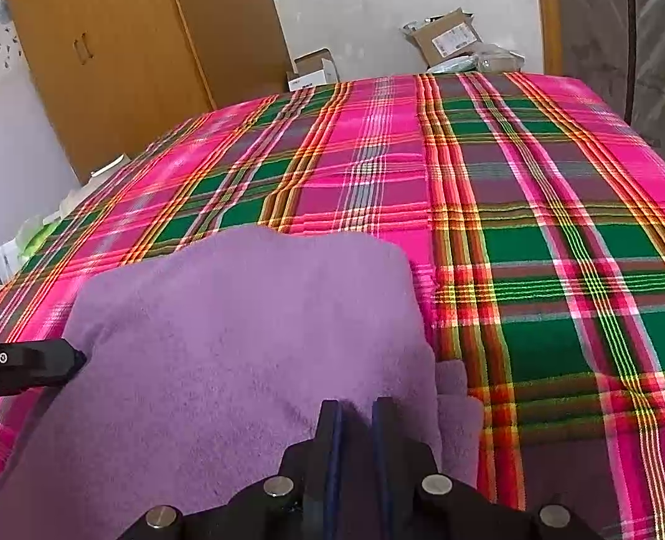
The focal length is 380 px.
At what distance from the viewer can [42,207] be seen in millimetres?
1208

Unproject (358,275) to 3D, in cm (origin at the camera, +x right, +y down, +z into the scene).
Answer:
(1.2, 0.2, 16.8)

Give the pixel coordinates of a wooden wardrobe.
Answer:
(114, 16)

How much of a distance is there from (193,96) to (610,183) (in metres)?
1.060

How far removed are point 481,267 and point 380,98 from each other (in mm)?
372

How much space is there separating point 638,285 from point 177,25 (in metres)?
1.127

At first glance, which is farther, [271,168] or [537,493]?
[271,168]

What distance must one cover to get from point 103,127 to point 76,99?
0.172 m

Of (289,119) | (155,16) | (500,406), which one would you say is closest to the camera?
(500,406)

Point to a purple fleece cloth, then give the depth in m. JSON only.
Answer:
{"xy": [239, 322], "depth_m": 0.159}

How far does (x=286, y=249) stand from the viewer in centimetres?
19.6

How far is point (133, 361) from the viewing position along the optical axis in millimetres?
150

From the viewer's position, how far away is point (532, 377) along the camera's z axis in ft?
0.458

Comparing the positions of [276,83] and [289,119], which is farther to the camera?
[276,83]

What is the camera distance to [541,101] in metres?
0.389

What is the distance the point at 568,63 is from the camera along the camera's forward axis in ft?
3.998

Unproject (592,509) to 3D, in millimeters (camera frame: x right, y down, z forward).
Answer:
(90, 81, 90)

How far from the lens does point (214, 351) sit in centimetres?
14.9

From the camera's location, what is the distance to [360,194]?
288 mm
